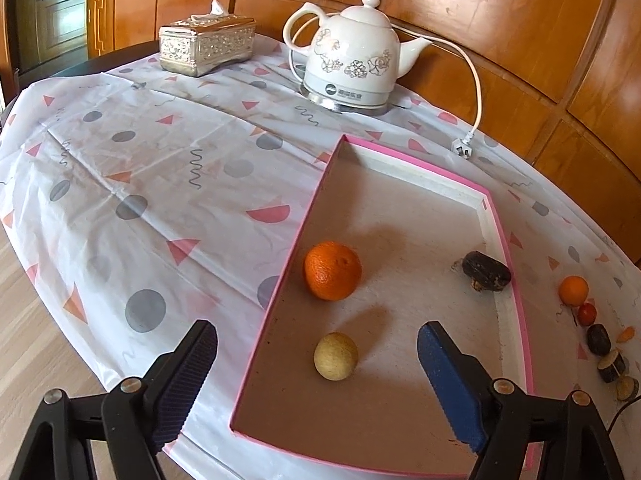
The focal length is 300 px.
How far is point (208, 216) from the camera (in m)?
0.23
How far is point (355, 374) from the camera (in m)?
0.17
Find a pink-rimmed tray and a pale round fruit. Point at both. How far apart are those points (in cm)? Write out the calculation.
Pink-rimmed tray: pixel (515, 307), depth ~ 20.3 cm
Pale round fruit: pixel (336, 356), depth ~ 15.4 cm
Difference in the image plane ~ 15.4 cm
Depth difference = 20.3 - 15.4 = 4.9 cm
Distance = sqrt(difference in the image plane**2 + depth difference**2) = sqrt(15.4**2 + 4.9**2) = 16.2 cm
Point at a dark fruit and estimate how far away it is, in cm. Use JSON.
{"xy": [486, 271], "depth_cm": 21.6}
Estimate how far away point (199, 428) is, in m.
0.14
